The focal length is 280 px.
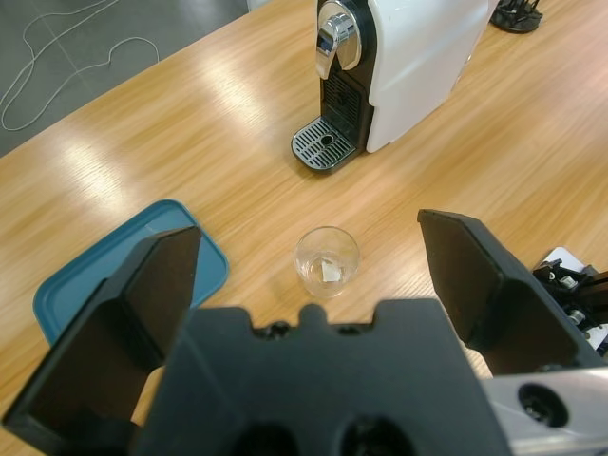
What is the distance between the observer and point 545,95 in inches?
18.61

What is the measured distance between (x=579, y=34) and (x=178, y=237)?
32.54 inches

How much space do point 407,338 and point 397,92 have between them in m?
0.373

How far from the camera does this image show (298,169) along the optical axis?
0.441m

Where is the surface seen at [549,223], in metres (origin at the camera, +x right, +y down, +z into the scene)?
(0.338, -0.032, 0.395)

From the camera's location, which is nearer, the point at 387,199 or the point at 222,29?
the point at 387,199

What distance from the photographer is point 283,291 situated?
1.239 feet

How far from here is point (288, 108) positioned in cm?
48.2

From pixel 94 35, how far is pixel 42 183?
1970 millimetres

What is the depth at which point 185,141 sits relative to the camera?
0.467m

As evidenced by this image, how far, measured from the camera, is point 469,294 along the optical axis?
8.4cm

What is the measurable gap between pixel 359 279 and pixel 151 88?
0.501 metres

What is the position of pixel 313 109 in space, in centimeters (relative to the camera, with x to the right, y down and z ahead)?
(0.6, -23.2, 47.9)

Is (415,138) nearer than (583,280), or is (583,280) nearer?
(583,280)

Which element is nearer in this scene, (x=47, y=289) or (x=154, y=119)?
(x=47, y=289)

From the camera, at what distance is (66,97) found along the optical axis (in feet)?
5.046

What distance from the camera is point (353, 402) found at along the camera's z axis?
0.043 meters

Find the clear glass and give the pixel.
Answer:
(328, 261)
